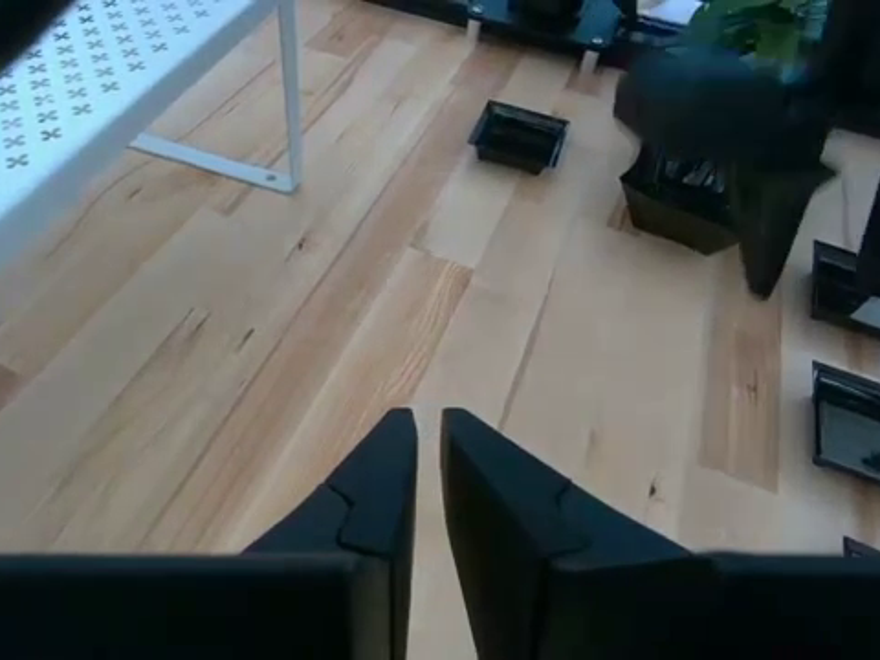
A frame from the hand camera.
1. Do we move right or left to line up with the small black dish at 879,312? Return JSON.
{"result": "right"}
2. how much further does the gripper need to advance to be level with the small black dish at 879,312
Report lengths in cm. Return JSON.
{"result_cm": 23.7}
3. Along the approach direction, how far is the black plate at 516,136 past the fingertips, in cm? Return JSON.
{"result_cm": 35.2}
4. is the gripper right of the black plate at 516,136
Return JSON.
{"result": false}
